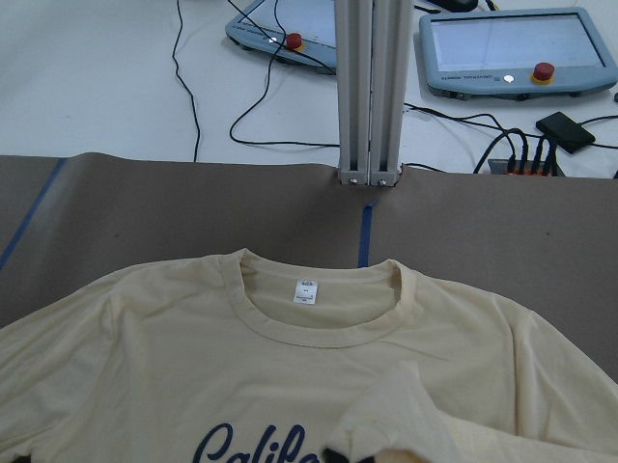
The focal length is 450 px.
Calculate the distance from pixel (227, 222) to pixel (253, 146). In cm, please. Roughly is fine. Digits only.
26

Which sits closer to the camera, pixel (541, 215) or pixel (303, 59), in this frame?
pixel (541, 215)

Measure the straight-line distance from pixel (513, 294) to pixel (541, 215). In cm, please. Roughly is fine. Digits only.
11

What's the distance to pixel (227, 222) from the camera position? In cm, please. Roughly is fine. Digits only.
50

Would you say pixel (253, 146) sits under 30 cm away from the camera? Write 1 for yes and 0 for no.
0

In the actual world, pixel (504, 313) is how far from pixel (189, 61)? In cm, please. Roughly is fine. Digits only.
74

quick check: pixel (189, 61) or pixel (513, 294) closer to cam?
pixel (513, 294)

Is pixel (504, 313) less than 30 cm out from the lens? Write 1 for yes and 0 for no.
0

